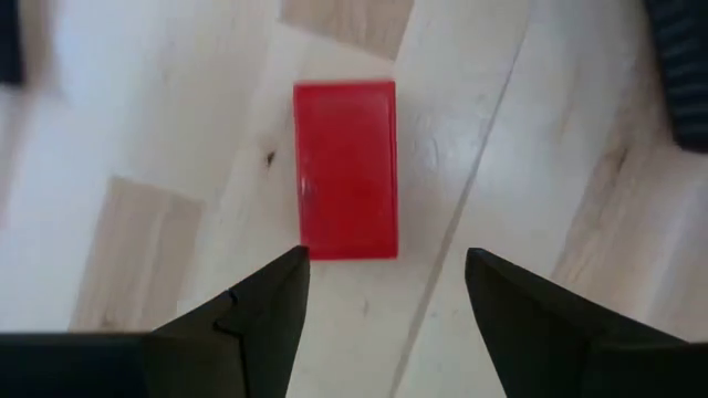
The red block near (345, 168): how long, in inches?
2.4
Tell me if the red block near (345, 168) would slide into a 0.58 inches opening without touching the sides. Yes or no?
No.
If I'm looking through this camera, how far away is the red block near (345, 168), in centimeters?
12.3
